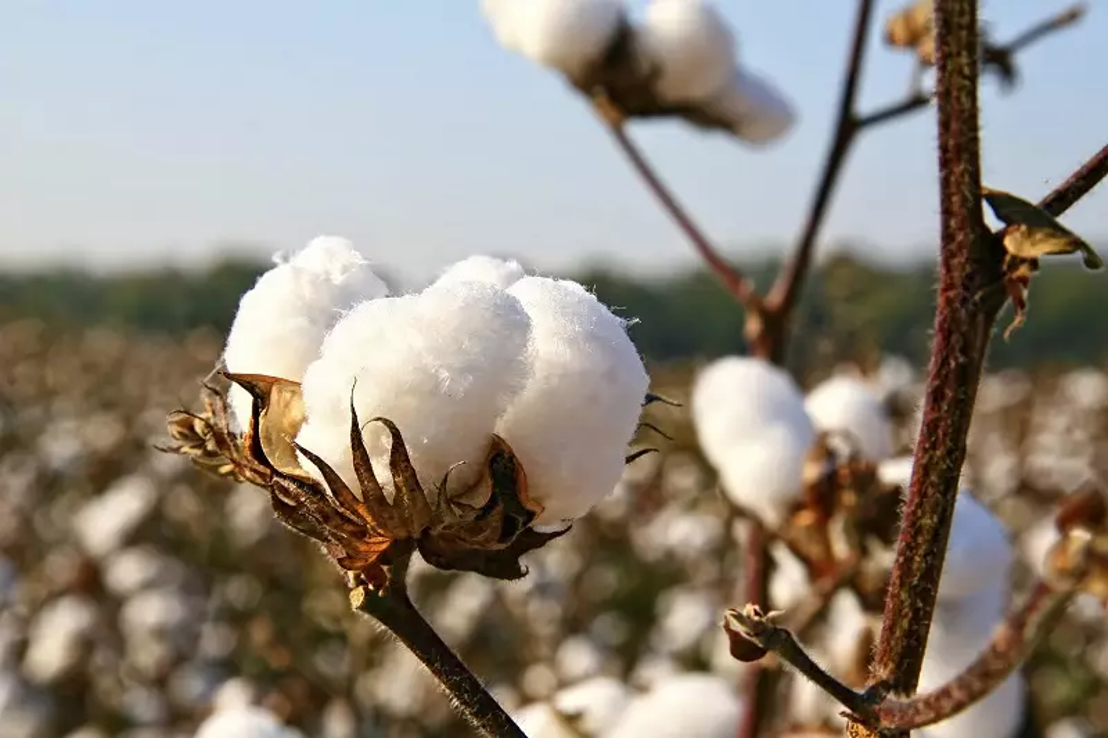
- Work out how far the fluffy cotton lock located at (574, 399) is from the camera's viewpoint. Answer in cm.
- 34.7 centimeters
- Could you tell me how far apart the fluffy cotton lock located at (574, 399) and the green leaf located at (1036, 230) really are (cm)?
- 8.1 centimeters
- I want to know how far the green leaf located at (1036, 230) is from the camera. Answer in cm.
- 32.4 centimeters
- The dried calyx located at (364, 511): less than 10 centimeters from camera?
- no
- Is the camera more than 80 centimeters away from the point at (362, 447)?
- no
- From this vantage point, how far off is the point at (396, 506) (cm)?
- 34.5 centimeters
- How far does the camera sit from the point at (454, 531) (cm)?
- 35.0 centimeters
